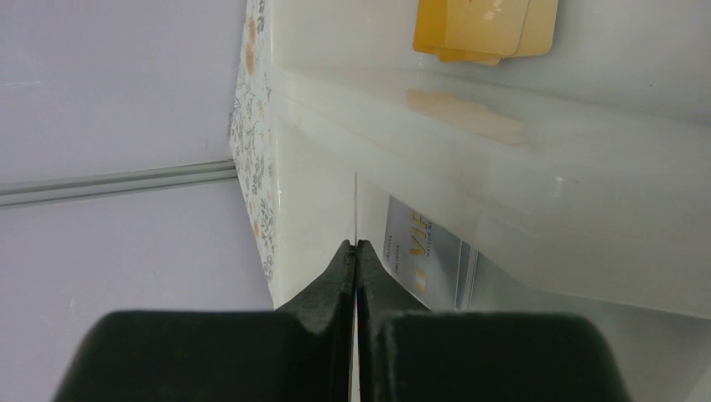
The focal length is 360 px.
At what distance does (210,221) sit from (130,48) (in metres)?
0.331

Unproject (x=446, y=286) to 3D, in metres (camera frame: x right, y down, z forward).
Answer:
(0.044, 0.040, 0.181)

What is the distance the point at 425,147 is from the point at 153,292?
0.647 metres

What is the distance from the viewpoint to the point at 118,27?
16.29 inches

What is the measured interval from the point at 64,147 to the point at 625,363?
0.694 meters

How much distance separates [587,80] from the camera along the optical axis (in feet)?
0.379

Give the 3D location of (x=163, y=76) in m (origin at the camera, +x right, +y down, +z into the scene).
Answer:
(-0.270, -0.177, 0.495)

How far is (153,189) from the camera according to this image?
2.197 ft

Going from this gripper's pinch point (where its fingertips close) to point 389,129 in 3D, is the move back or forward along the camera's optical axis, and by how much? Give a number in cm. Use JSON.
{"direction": "back", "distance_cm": 6.2}

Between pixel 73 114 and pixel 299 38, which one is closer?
pixel 299 38

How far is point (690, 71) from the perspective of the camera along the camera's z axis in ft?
0.309

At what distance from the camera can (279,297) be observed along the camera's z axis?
0.648 ft

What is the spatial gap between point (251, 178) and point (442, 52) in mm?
445

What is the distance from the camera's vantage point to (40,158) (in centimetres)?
54.2

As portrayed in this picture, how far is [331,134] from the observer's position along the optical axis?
0.115 meters

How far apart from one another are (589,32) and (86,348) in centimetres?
14.2

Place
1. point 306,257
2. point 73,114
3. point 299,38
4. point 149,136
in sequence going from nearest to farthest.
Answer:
point 299,38
point 306,257
point 73,114
point 149,136

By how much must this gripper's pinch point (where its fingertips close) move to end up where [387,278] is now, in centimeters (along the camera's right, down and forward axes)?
(0.9, 0.2, -4.7)

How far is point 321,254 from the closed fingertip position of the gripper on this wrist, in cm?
4.8

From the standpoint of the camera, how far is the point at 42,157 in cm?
54.3

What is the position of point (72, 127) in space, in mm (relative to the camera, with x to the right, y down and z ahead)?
(-411, -111, 514)

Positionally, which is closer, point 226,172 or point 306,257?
point 306,257

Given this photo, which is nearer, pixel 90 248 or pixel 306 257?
pixel 306 257

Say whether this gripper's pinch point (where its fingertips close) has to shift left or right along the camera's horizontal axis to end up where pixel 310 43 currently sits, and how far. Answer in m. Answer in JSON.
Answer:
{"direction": "left", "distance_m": 0.020}

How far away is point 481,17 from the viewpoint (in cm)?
13.7

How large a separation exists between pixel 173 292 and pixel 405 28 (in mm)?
596

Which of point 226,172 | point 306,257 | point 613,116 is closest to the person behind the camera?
point 613,116
